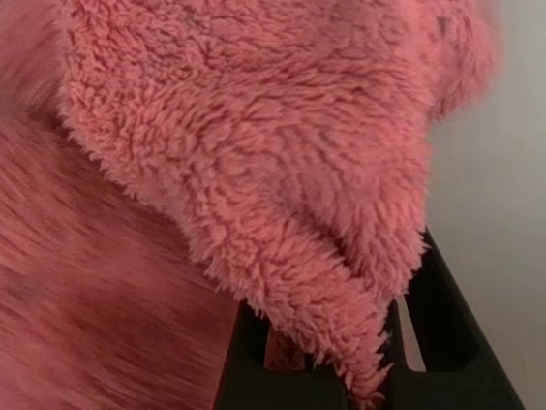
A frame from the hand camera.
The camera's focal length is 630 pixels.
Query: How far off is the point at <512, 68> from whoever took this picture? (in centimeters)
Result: 13.9
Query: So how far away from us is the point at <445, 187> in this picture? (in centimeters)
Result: 14.1
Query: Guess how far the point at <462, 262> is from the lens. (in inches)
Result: 5.6
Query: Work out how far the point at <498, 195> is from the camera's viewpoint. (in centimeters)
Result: 13.9
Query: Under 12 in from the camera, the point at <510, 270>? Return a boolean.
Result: True
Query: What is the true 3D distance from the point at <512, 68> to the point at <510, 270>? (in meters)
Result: 0.045
